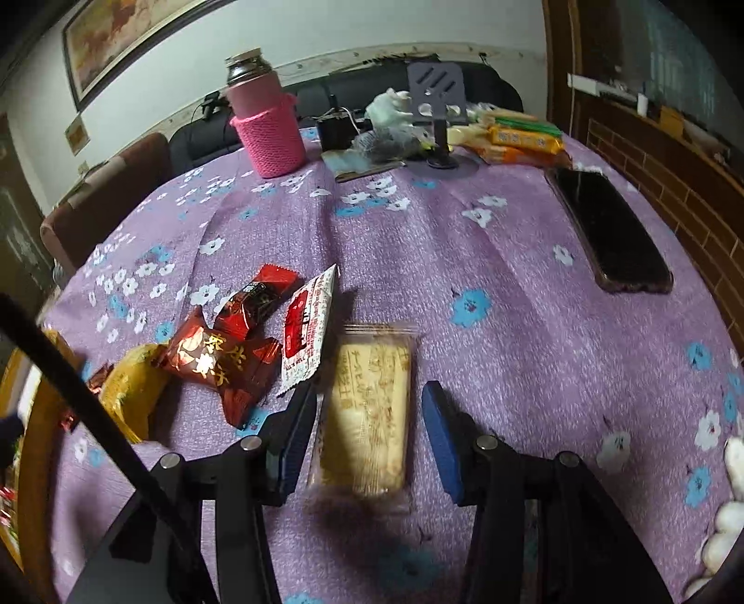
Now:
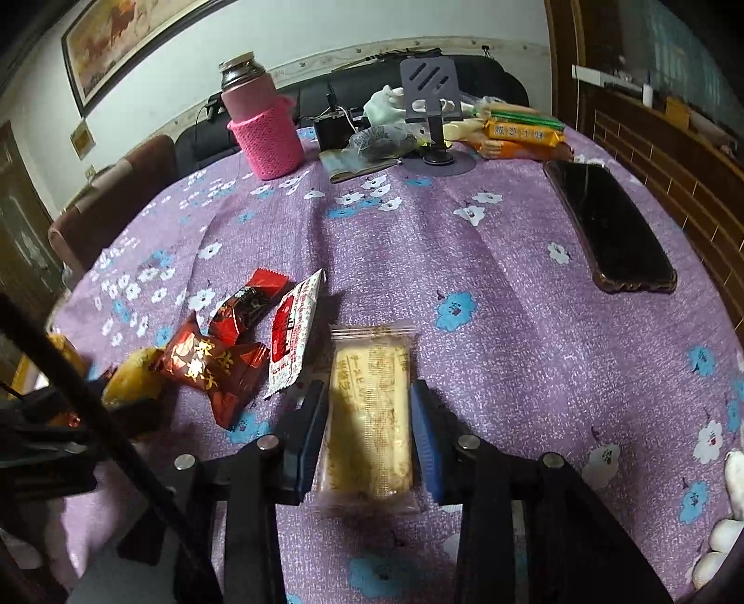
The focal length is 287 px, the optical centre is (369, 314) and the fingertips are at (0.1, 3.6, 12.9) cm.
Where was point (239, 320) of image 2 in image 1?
[249, 315]
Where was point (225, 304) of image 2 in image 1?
[232, 298]
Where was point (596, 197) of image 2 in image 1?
[594, 202]
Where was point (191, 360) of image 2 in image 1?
[200, 355]
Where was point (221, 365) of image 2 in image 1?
[233, 360]
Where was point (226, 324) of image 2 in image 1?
[235, 319]
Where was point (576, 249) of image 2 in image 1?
[579, 251]
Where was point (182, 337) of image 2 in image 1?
[189, 331]
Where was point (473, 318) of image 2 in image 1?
[488, 314]
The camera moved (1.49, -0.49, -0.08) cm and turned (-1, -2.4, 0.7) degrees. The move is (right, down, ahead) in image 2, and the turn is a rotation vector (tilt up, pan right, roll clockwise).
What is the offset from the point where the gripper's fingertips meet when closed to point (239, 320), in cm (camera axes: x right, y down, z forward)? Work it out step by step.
In image 1: (249, 315)
Lens distortion: too large to triangulate
Depth ≈ 16.4 cm
Right of the camera ≈ -7.9 cm
Down from the camera ≈ 0.4 cm
Offset = (right, down, depth) - fingertips = (-7.9, 0.4, 16.4) - (0.1, 3.6, 12.9) = (-8.0, -3.2, 3.5) cm
Would the fingertips close on that exact spot? no
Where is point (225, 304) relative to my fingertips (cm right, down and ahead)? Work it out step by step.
In image 1: (232, 298)
Lens distortion: too large to triangulate
Depth ≈ 17.2 cm
Right of the camera ≈ -9.4 cm
Down from the camera ≈ -0.7 cm
Offset = (right, down, depth) - fingertips = (-9.4, -0.7, 17.2) - (0.1, 3.6, 12.9) = (-9.5, -4.3, 4.3) cm
Would the fingertips close on that exact spot? no
